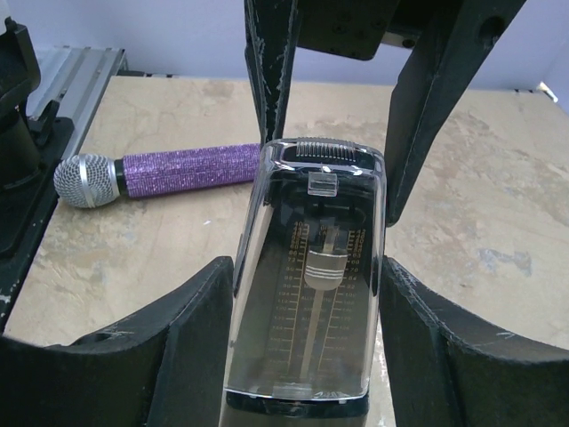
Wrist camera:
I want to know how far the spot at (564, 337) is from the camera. 317 millimetres.
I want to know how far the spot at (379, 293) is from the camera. 134 millimetres.
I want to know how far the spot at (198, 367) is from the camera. 96 millimetres.
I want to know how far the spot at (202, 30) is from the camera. 587 millimetres.
